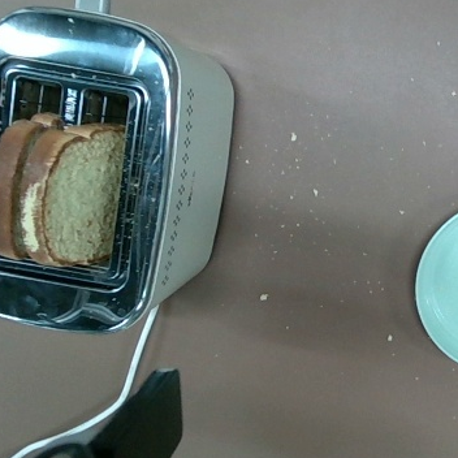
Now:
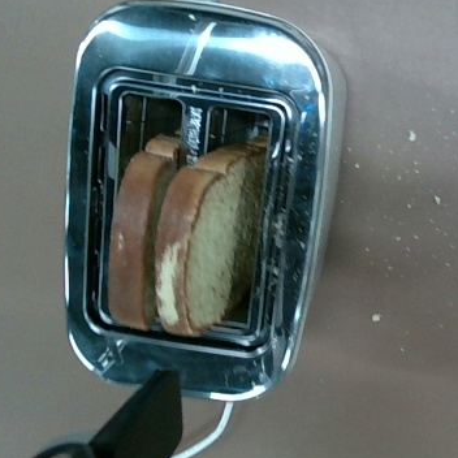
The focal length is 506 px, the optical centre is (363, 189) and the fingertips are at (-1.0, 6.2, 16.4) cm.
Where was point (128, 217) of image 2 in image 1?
[1, 163]
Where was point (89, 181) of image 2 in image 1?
out of view
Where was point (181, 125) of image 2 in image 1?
[61, 103]
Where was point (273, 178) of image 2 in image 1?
[132, 147]
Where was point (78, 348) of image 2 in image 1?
out of view
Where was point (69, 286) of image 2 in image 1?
out of view
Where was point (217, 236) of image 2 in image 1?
[81, 188]
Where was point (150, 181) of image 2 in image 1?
[22, 137]
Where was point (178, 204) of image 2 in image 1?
[41, 154]
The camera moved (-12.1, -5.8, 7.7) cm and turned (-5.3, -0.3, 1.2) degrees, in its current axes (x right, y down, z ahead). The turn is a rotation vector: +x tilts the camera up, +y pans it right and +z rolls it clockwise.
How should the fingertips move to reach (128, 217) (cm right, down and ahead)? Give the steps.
Match in image 1: (1, 163)
Lens distortion: small
Corrected for the turn = (1, 163) rotated by (5.3, 0.3, -1.2) degrees = (1, 124)
Disparity in x = 1 - 128 = -127 px
Pixels from centre = 1 - 363 = -362 px
Depth = (focal length * move right - pixels from centre * move ahead) / disparity = (506 * (-12.1) - (-362) * 7.7) / (-127) = (-6122.6 - (-2787.4)) / (-127) = -3335.2 / (-127) = 26.3 cm
Right of the camera = (x - centre x) * depth / focal length = (128 - 363) * 26.3 / 506 = -12.2 cm
Down from the camera = (y - centre y) * depth / focal length = (217 - 189) * 26.3 / 506 = 1.5 cm
Offset = (right, down, depth) - fingertips = (-12.2, 1.5, 26.3) - (-1.0, 6.2, 16.4) = (-11.2, -4.7, 9.9) cm
Between the fingers? no
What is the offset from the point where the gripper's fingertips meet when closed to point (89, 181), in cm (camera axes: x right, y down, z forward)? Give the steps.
Match in image 1: out of view, so can't triangulate
Depth by eye ≈ 29.6 cm
Right of the camera ≈ -16.2 cm
Down from the camera ≈ -0.5 cm
Offset = (right, down, depth) - fingertips = (-16.2, -0.5, 29.6) - (-1.0, 6.2, 16.4) = (-15.2, -6.7, 13.2) cm
Between the fingers? no
